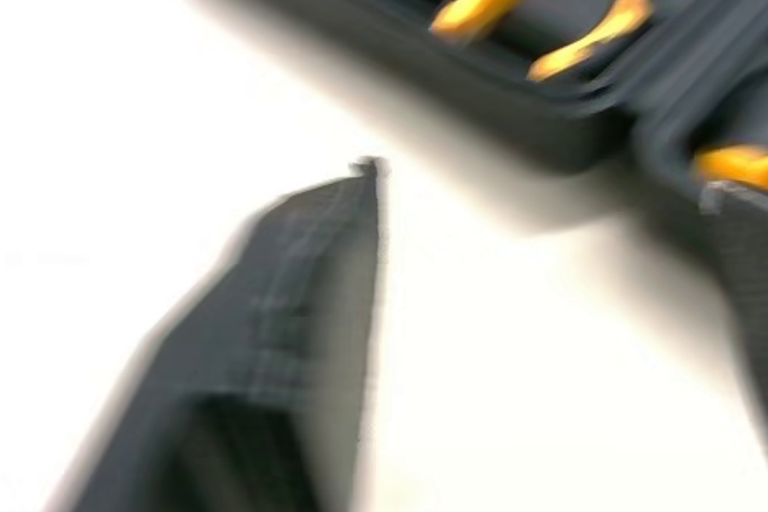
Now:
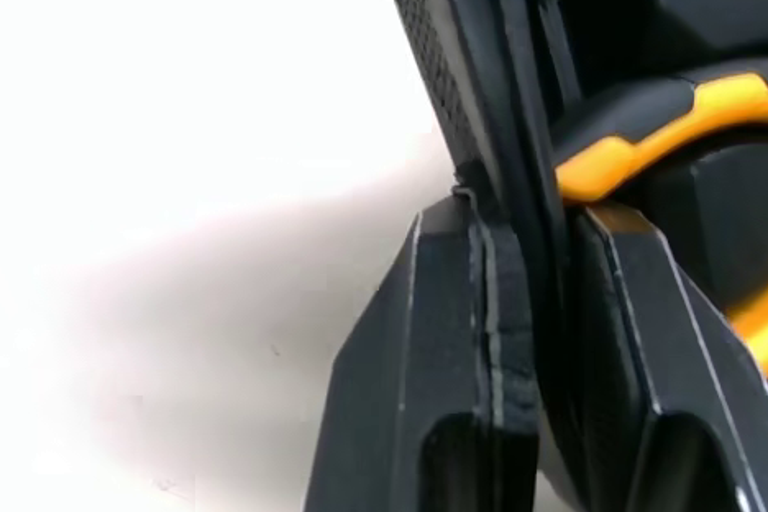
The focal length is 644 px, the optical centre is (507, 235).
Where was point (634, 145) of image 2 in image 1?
out of view
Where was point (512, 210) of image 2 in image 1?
moved
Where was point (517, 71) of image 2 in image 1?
moved
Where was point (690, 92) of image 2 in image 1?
out of view
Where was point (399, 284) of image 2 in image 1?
on the gripper
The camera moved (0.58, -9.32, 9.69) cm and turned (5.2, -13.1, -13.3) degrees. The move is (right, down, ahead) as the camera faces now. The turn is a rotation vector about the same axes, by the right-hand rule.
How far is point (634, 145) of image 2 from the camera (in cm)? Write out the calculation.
Match in image 1: out of view, so can't triangulate
Depth ~ 8.2 cm
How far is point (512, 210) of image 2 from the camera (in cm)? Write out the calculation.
Match in image 1: it moved, so can't triangulate
Depth ~ 7.5 cm
